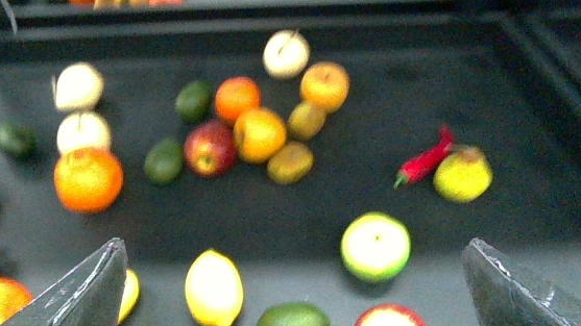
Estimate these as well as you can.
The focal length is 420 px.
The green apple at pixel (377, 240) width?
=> 8.2 centimetres.
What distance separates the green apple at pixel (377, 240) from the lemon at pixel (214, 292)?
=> 20.7 centimetres.
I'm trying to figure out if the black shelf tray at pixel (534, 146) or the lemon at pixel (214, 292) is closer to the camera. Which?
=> The lemon.
